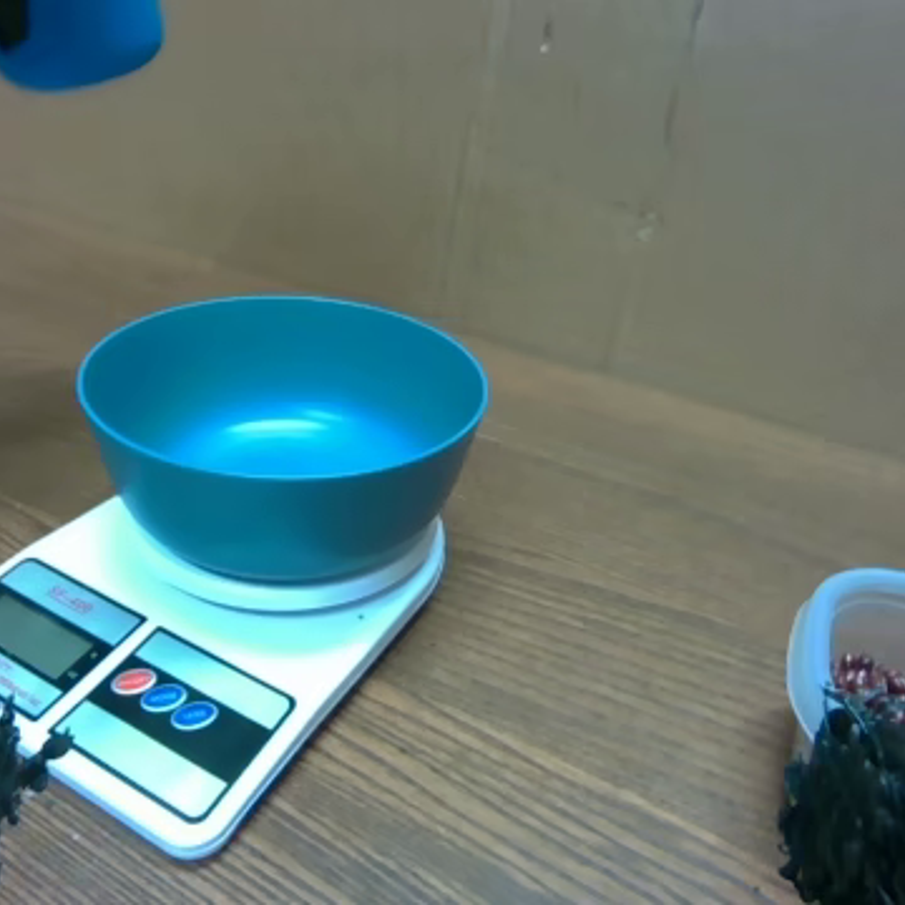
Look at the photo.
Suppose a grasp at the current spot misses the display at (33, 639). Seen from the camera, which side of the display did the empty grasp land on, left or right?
Right

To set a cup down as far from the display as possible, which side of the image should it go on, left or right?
Right

